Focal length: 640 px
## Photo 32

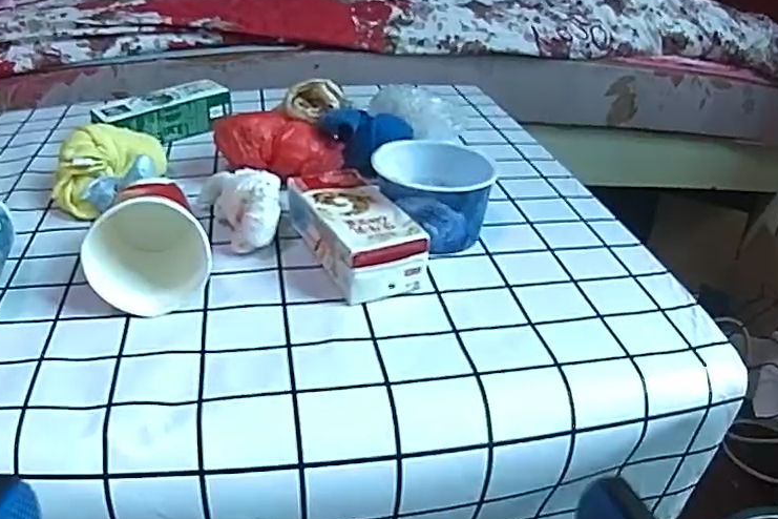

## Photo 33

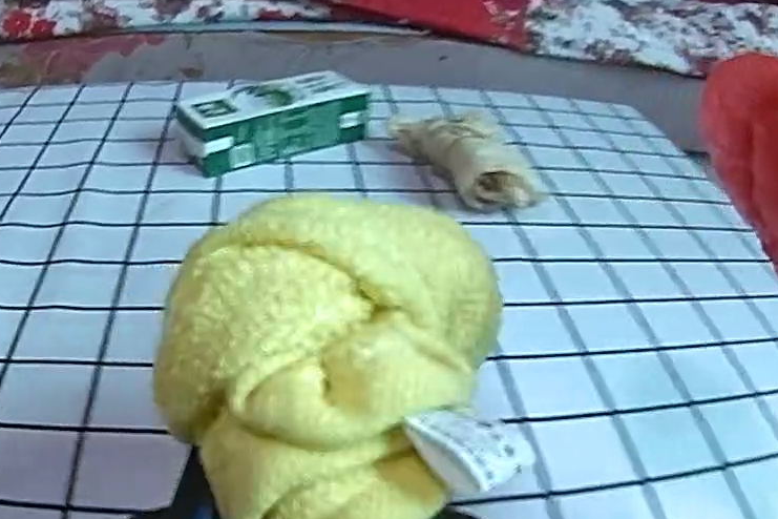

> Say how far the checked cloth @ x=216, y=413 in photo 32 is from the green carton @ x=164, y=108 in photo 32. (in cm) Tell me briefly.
roughly 37.2 cm
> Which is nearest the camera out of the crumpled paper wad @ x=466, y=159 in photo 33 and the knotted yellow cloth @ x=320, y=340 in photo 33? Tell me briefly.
I'd say the knotted yellow cloth.
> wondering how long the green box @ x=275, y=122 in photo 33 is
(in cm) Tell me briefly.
My estimate is 14.3 cm.
